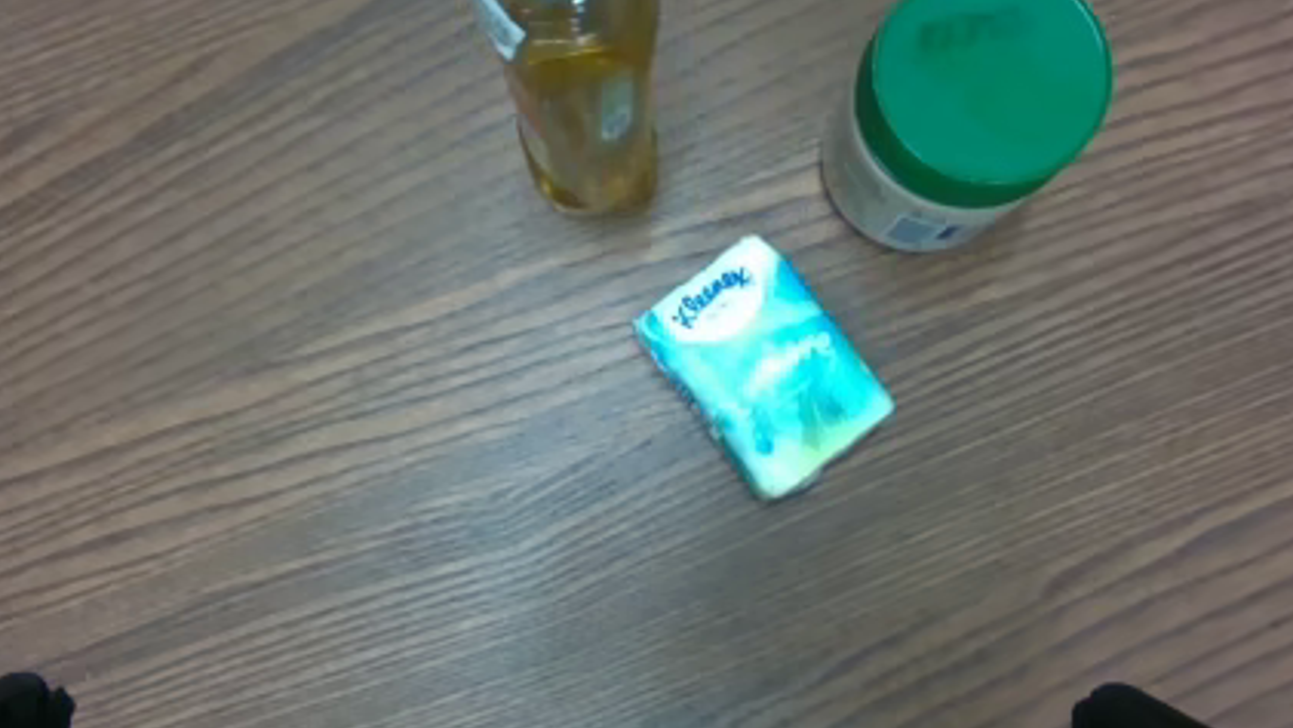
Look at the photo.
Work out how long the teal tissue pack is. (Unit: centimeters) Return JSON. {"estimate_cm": 7}
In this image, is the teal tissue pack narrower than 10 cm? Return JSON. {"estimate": true}
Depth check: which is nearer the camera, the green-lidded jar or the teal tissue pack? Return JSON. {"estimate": "green-lidded jar"}
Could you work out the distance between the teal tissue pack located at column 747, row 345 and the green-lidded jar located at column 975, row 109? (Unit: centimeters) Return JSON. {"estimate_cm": 10}
